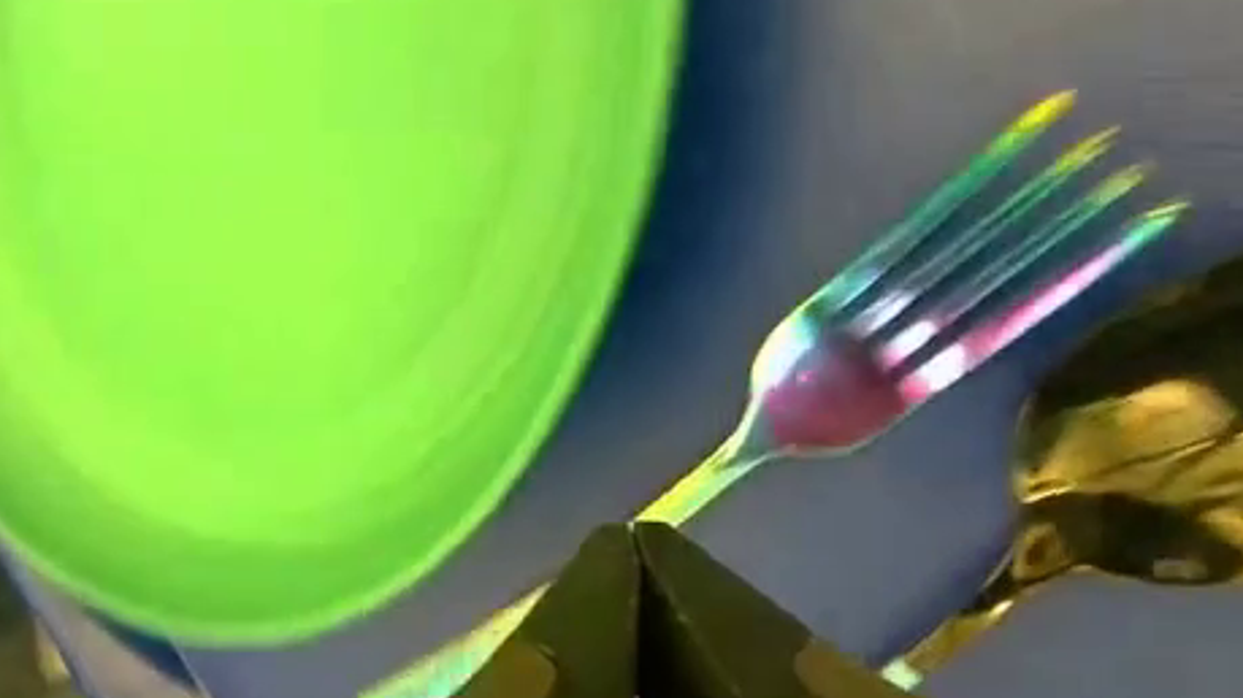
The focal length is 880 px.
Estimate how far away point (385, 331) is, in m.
0.179
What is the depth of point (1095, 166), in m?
0.121
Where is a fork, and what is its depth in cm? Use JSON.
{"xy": [935, 298], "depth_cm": 13.4}
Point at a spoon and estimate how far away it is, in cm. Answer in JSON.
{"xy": [1206, 474], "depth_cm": 11.9}
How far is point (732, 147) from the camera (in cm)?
14.8
